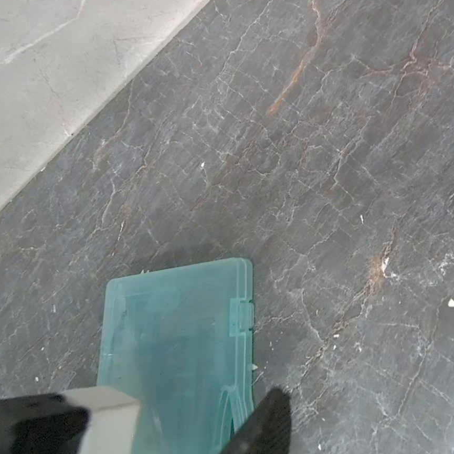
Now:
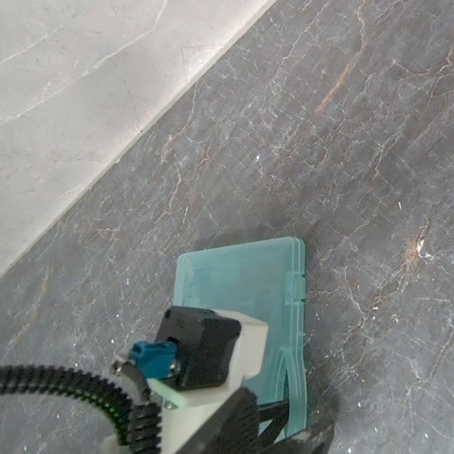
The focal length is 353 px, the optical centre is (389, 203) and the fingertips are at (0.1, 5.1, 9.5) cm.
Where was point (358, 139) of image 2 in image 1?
[314, 144]
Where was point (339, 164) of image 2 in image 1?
[293, 172]
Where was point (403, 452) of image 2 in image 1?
out of view
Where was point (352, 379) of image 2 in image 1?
[311, 417]
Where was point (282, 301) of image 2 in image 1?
[227, 332]
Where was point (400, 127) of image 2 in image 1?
[361, 131]
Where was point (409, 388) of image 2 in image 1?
[375, 427]
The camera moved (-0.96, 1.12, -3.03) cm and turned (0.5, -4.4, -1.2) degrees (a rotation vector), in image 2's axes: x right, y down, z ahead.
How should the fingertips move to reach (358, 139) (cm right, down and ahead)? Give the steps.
Same point in image 1: (314, 144)
Lens distortion: small
Corrected for the turn = (314, 144) rotated by (-0.5, 4.4, 1.2) degrees = (343, 147)
Shift in x = 343 - 358 = -15 px
Pixels from centre = 343 - 389 = -46 px
Depth = (focal length × move right - pixels from centre × move ahead) / shift = (353 × (-0.96) - (-46) × (-3.03)) / (-15) = (-338.88 - 139.38) / (-15) = -478.26 / (-15) = 31.9 cm
Right of the camera ≈ -2.8 cm
Down from the camera ≈ -5.4 cm
From the fingertips = (right, down, depth) - fingertips = (-2.8, -5.4, 31.9) - (0.1, 5.1, 9.5) = (-2.9, -10.5, 22.4) cm
Would the fingertips close on that exact spot? no
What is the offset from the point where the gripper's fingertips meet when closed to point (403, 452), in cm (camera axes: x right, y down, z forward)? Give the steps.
Same point in image 1: out of view, so can't triangulate
Depth ≈ 25.1 cm
Right of the camera ≈ 1.0 cm
Down from the camera ≈ 16.6 cm
From the fingertips = (right, down, depth) - fingertips = (1.0, 16.6, 25.1) - (0.1, 5.1, 9.5) = (0.9, 11.5, 15.6) cm
Would the fingertips close on that exact spot? no
